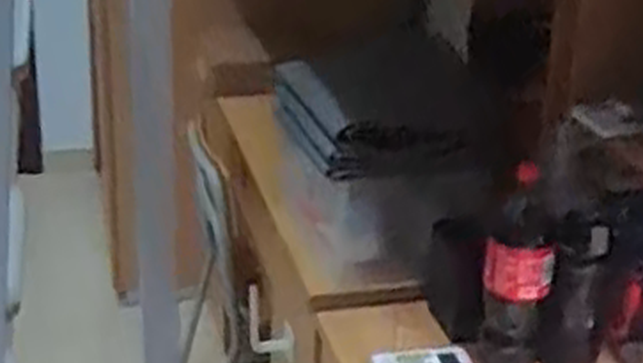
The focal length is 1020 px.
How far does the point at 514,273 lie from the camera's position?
3.991 feet

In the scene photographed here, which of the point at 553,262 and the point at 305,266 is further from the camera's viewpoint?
the point at 305,266

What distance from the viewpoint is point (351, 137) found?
136.6 cm

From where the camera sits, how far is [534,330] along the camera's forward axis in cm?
124.3

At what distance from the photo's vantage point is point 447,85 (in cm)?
136.8

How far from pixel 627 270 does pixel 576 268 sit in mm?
75

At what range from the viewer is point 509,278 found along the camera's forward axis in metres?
1.21

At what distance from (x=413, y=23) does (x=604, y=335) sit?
46.7 centimetres

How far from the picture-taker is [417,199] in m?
1.48

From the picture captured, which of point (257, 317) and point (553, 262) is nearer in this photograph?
point (553, 262)

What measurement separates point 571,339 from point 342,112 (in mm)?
410

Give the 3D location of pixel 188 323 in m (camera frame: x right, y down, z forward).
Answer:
(-0.296, 0.315, 2.275)

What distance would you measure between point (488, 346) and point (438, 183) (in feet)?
1.06

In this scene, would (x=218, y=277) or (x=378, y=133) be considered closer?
(x=378, y=133)

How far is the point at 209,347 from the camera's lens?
218.9 cm

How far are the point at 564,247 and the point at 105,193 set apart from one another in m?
1.42

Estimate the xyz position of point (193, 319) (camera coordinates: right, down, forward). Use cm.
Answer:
(-27.6, 29.9, 221.5)

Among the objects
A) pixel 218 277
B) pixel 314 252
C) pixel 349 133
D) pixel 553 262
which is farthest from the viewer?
pixel 218 277

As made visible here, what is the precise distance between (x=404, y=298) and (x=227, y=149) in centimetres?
69.5

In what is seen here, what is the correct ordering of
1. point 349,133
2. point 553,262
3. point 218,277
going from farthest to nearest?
point 218,277 > point 349,133 > point 553,262

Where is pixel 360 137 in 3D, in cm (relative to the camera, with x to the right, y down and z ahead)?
(5.3, -6.0, 137.4)

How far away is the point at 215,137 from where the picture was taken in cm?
197.8

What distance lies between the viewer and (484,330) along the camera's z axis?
122.1 cm
